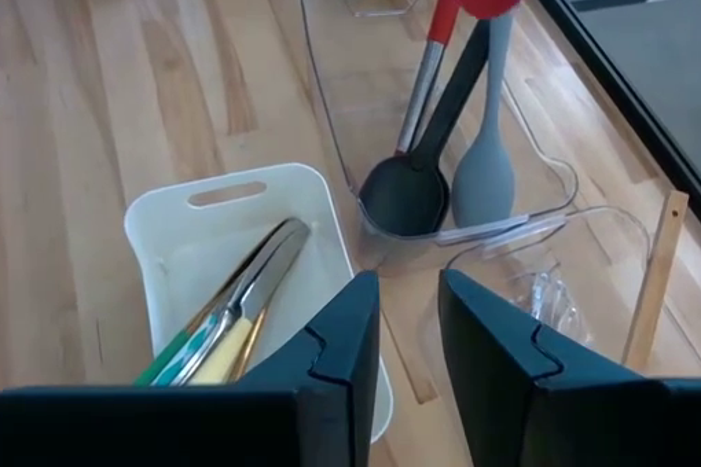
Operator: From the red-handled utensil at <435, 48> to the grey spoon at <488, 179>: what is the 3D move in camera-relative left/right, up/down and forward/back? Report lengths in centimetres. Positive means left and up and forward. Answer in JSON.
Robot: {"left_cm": -4.5, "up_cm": -11.9, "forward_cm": -1.1}
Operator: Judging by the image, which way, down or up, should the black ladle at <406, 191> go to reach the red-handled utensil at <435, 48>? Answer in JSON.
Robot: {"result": "up"}
